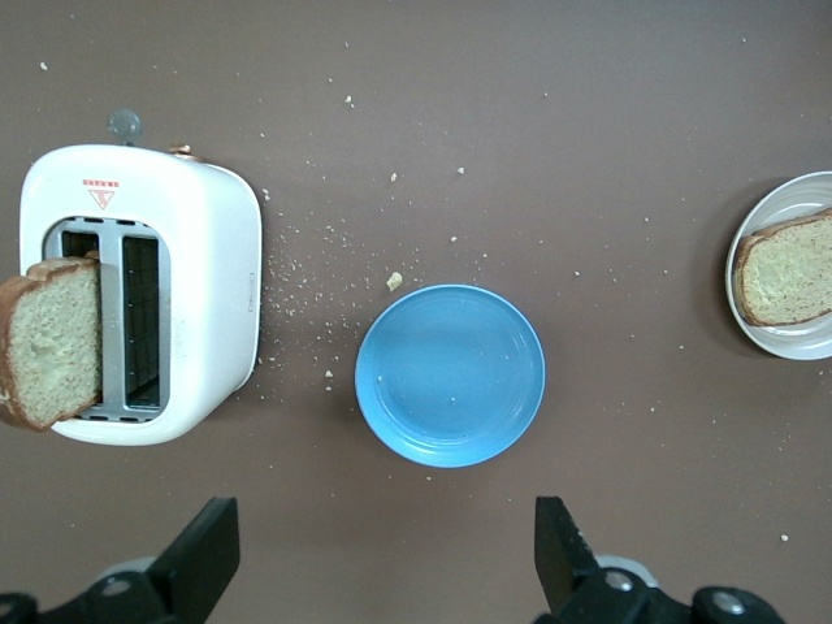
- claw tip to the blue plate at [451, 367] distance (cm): 37.9
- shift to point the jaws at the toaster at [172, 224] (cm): left: 16.4, up: 11.1
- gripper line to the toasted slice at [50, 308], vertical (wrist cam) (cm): up: 5.4
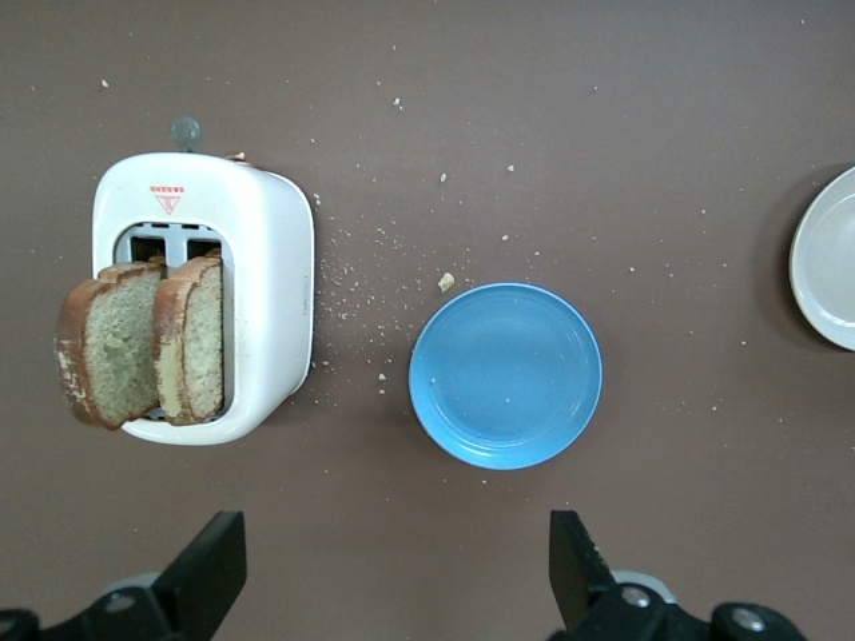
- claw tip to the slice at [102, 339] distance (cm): 26.2
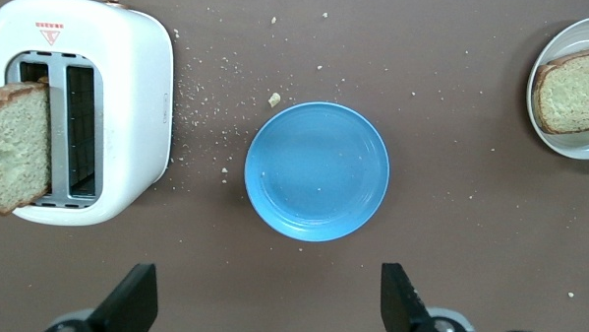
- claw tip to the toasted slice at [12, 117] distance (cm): 28.4
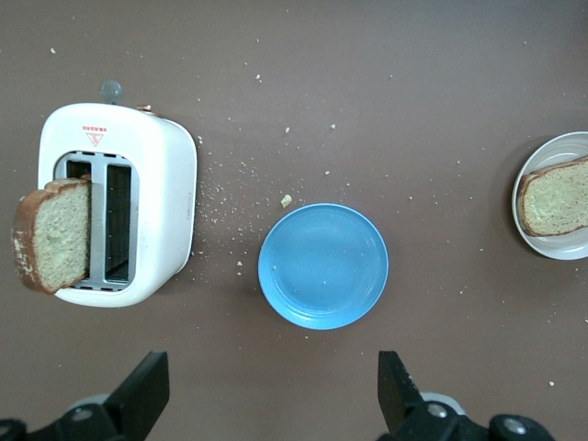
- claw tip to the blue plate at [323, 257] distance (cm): 39.5
